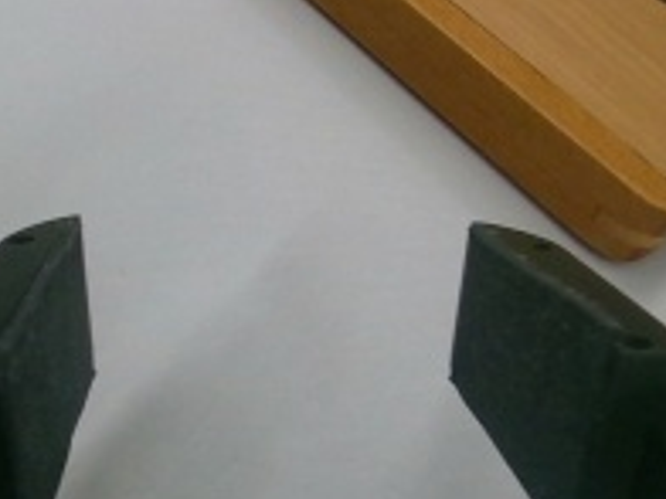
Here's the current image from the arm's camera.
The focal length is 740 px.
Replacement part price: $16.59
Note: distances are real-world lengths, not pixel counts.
How far is the point at x=141, y=341 away from the point at x=327, y=426? Use a full sentence.
The 3D distance between the point at x=141, y=341 and the point at x=327, y=426 comes to 3.9 cm.
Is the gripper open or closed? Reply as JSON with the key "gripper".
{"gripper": "open"}
please estimate depth for the board seen at x=592, y=42
Use a full sentence.
In this image, the depth of the board seen at x=592, y=42 is roughly 17.7 cm.
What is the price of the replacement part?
The replacement part costs $16.59.
What's the distance from my viewpoint to the point at x=300, y=330? Use a full sentence.
The estimated depth of the point at x=300, y=330 from the camera is 14.7 cm.
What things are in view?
Two dark gripper fingers, a wooden object, a pale surface
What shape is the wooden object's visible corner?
The wooden object's visible corner is rounded.
